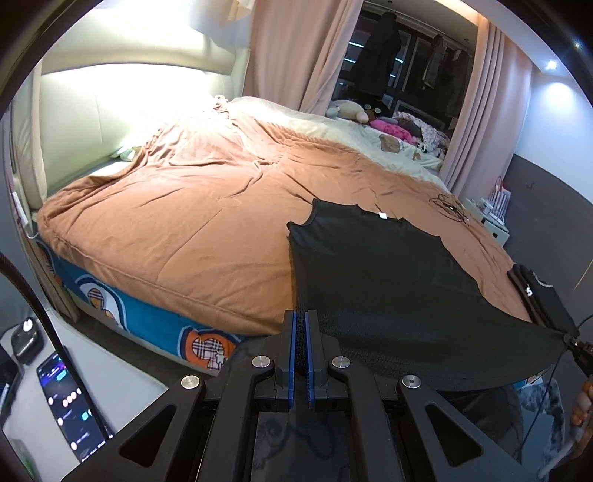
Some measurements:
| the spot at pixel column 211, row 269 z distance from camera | 32.0 centimetres |
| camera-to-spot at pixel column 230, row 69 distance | 116.6 centimetres |
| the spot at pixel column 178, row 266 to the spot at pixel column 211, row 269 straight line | 5.1 centimetres |
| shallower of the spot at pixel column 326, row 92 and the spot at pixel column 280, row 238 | The spot at pixel column 280, row 238 |
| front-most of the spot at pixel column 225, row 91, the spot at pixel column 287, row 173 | The spot at pixel column 287, row 173 |
